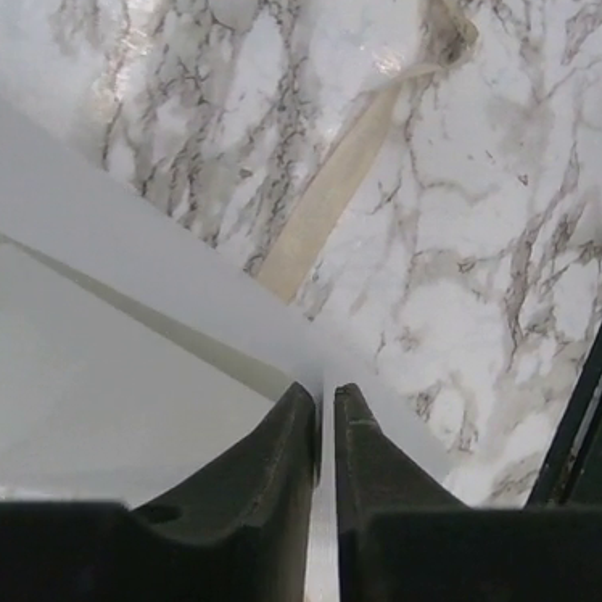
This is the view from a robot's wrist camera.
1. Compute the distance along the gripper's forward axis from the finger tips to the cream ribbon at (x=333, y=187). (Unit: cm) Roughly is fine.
21 centimetres.
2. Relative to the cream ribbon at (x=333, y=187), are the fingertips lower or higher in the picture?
Lower.
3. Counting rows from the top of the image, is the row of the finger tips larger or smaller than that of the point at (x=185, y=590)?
Smaller.
